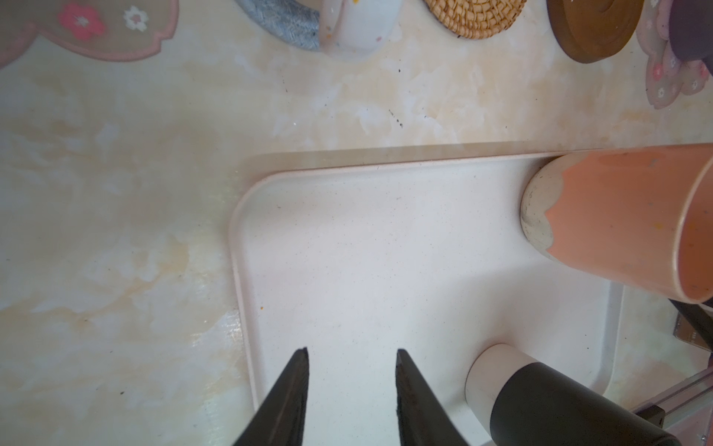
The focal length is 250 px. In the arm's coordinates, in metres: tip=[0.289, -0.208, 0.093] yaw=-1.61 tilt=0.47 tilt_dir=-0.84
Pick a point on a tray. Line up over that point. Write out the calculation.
Tray: at (384, 257)
Spot straight below the gripper: (313, 283)
Gap right in the image ≈ 0.053 m
Gap up in the image ≈ 0.011 m
Image right, in the arm's axes = (cos(yaw), sin(yaw)) = (cos(-1.61), sin(-1.61)) = (-0.039, -0.999)
Image up, in the arm's axes = (-sin(yaw), cos(yaw)) = (0.999, -0.039)
Move = gap right · image right + gap up · image up = 0.053 · (-0.039, -0.999) + 0.011 · (0.999, -0.039) = (0.009, -0.053) m
Goal = tip + move = (0.289, -0.208) + (0.009, -0.053) = (0.298, -0.261) m
Length of the move = √(0.009² + (-0.053)²) = 0.054 m
Lined up before the move (within 0.02 m)? 0.054 ≥ 0.02, so no
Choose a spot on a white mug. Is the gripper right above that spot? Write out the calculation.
White mug: at (357, 23)
Spot straight below the gripper: (313, 283)
Gap right in the image ≈ 0.000 m
Gap up in the image ≈ 0.106 m
Image right, in the arm's axes = (cos(yaw), sin(yaw)) = (cos(-1.61), sin(-1.61)) = (-0.039, -0.999)
Image up, in the arm's axes = (-sin(yaw), cos(yaw)) = (0.999, -0.039)
Move = gap right · image right + gap up · image up = 0.000 · (-0.039, -0.999) + 0.106 · (0.999, -0.039) = (0.106, -0.004) m
Goal = tip + move = (0.289, -0.208) + (0.106, -0.004) = (0.395, -0.212) m
Length of the move = √(0.106² + (-0.004)²) = 0.106 m
Lined up (within 0.02 m)? 0.106 ≥ 0.02, so no
